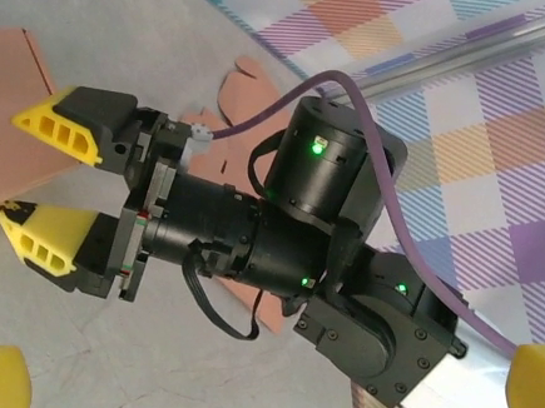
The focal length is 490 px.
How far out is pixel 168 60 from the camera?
53.0 centimetres

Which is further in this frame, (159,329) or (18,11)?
(159,329)

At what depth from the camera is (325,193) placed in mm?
276

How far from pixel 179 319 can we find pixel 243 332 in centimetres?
10.4

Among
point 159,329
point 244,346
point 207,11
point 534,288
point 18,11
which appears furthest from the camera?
point 534,288

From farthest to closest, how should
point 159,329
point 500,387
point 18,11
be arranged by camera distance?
point 159,329 > point 18,11 > point 500,387

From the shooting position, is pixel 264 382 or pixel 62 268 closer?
pixel 62 268

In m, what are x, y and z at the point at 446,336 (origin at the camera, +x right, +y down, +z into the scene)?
(0.092, 0.070, 0.265)

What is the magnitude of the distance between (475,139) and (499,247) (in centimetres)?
18.0

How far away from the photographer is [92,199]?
1.332 ft

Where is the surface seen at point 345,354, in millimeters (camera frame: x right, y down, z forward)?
(40, 83, 273)

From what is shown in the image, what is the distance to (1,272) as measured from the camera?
12.95 inches

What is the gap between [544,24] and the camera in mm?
758

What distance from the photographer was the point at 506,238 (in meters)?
0.754

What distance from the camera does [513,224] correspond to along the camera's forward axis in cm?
75.4

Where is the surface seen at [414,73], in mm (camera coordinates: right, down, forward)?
(248, -230, 857)

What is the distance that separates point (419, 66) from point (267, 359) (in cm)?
56.7

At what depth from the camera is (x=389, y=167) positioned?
10.47 inches

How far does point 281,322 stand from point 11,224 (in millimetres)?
385

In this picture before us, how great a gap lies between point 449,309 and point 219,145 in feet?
1.098

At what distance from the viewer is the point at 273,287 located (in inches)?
12.16

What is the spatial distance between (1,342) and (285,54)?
0.626 m

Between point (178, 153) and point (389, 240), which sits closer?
point (178, 153)
